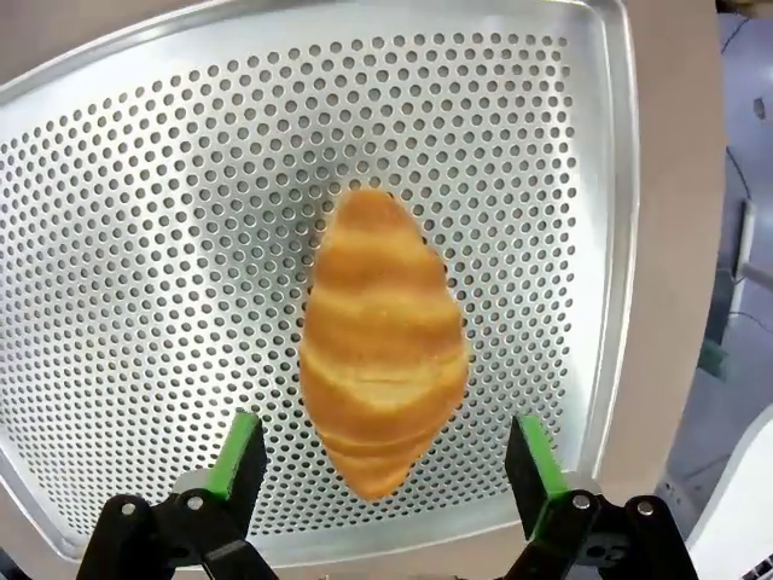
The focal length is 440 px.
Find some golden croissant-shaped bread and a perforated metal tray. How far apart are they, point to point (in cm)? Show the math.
Golden croissant-shaped bread: pixel (383, 340), depth ≈ 15.0 cm
Perforated metal tray: pixel (146, 242), depth ≈ 17.0 cm
Difference in the image plane ≈ 11.0 cm
Depth difference = 17.0 - 15.0 = 2.0 cm
Total distance = √(difference in the image plane² + depth difference²) = √(11.0² + 2.0²) = 11.2 cm
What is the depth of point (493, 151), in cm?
17.5
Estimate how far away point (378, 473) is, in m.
0.18
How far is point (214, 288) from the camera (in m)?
0.18
